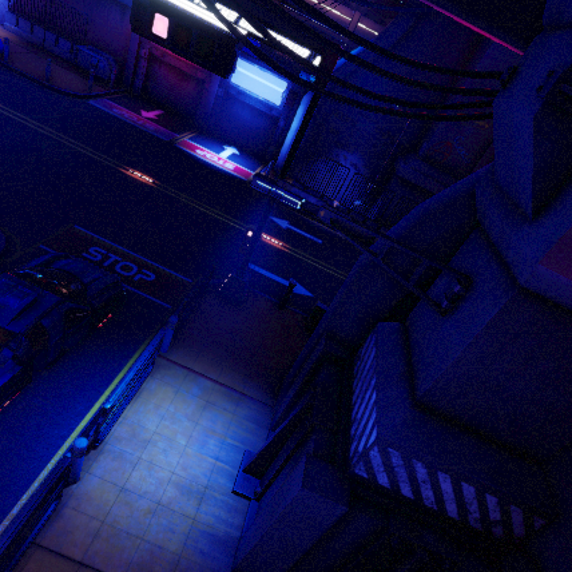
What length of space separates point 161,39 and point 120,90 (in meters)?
19.1

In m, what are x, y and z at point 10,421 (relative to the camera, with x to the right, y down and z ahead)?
(-5.18, 2.55, 7.47)

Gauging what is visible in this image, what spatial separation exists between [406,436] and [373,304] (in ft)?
10.7

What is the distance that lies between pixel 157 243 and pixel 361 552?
11.8 metres

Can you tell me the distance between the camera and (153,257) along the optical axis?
46.4 feet

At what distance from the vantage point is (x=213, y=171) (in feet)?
76.4

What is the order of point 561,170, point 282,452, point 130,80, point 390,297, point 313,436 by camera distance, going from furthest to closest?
point 130,80 → point 390,297 → point 282,452 → point 313,436 → point 561,170

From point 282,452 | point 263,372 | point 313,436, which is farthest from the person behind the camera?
point 263,372

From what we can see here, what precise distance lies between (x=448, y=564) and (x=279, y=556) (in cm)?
247

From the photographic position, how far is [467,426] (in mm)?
5766

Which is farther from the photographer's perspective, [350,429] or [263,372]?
[263,372]

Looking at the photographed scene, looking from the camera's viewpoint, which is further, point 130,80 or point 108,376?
point 130,80

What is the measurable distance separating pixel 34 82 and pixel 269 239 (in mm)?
15317

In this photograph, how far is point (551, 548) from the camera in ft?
19.9

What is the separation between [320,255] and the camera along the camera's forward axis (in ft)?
66.1

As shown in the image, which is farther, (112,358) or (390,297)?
(112,358)

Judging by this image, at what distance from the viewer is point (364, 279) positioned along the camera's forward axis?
8433mm

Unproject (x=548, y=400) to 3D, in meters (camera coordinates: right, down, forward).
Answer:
(3.25, 1.45, 5.37)

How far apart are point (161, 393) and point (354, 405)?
460cm

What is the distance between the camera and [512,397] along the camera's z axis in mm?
5427

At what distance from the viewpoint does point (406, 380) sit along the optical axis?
20.4 ft

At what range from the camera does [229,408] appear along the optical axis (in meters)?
9.81

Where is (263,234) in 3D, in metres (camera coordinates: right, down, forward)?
(-1.04, -2.16, 19.45)
